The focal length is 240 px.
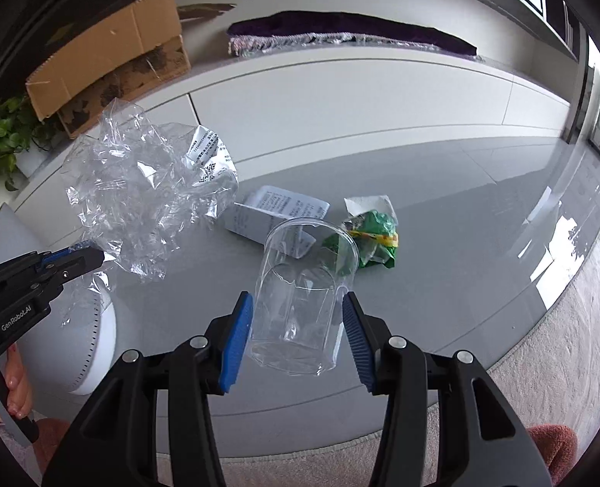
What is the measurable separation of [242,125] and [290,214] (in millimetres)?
188

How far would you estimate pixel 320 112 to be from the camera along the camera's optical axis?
39.9cm

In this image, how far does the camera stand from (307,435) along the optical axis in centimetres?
21.3

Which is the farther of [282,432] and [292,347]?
[282,432]

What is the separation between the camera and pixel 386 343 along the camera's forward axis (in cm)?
7.7

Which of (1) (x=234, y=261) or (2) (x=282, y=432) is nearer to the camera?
(2) (x=282, y=432)

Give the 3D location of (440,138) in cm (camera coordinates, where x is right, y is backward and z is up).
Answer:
(37.6, -50.5, 27.8)

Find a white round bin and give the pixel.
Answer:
[94, 349]

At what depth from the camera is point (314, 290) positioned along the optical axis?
15.6 centimetres

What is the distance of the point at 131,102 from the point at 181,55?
0.434ft

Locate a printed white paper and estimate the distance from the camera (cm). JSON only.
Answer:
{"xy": [275, 214], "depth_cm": 34.6}

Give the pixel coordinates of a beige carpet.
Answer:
(548, 357)

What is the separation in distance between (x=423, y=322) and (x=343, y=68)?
43.3cm

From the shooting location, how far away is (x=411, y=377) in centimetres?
6.0

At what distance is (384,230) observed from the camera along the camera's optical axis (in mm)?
286

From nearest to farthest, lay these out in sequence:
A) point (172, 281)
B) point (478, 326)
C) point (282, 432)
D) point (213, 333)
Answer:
point (213, 333) < point (282, 432) < point (478, 326) < point (172, 281)

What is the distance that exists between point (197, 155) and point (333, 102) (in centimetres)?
30.9

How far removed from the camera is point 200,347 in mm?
73

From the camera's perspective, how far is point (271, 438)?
0.21 metres

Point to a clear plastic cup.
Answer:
[302,295]

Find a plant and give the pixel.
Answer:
[9,137]

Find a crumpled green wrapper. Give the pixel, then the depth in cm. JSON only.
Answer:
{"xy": [375, 241], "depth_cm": 29.1}

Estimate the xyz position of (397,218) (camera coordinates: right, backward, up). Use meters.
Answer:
(0.167, -0.380, 0.043)
